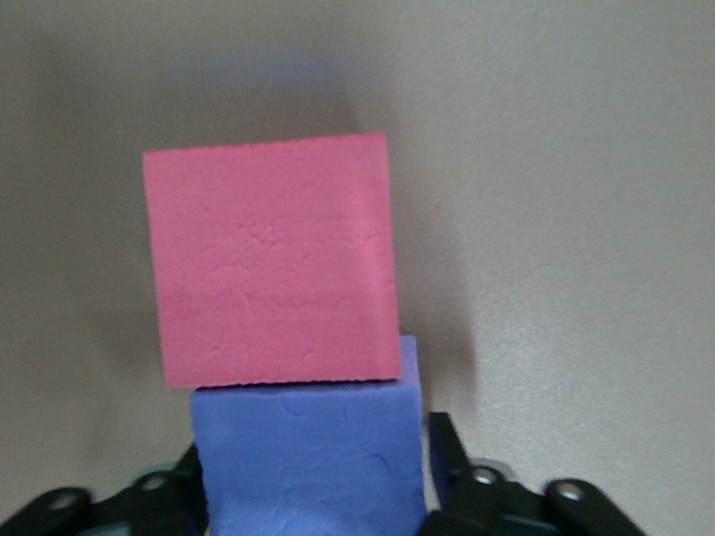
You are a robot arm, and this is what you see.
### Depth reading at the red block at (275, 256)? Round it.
Approximately 4 in.

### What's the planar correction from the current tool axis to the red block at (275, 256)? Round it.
Left: 0 in / up: 3 in.

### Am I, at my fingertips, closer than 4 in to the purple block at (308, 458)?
Yes.

